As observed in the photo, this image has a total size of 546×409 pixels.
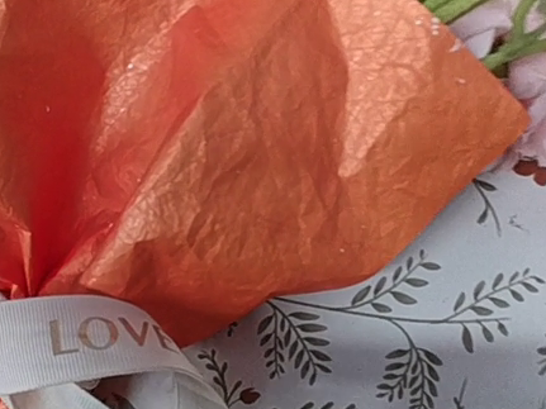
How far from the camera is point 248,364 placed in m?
0.134

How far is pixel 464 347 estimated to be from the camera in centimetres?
10.7

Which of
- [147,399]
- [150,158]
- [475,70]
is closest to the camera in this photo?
[475,70]

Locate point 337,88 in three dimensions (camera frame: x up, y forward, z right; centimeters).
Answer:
(2.8, 10.1, 1.6)

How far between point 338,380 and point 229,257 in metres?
0.051

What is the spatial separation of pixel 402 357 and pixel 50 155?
0.114m

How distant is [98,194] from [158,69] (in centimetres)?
4.3

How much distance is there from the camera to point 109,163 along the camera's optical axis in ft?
0.389

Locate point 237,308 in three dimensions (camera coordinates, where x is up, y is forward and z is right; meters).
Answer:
(-0.029, 0.118, -0.010)

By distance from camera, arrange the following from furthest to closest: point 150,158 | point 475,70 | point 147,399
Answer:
point 147,399
point 150,158
point 475,70

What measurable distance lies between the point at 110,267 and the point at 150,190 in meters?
0.023

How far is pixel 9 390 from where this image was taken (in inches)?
3.22

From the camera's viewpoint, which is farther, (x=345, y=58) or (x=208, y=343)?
(x=208, y=343)

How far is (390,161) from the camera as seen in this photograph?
4.00 inches

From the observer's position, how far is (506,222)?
0.381 feet

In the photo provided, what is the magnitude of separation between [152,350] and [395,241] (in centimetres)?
6.7

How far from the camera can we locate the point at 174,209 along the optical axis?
0.098 m

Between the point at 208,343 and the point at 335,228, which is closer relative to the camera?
the point at 335,228

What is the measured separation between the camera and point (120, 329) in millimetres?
96

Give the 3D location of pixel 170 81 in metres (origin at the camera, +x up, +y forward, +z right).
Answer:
(0.032, 0.108, -0.026)

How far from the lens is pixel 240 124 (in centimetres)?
9.7

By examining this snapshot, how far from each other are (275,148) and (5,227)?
0.255ft

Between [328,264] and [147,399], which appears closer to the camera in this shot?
[328,264]
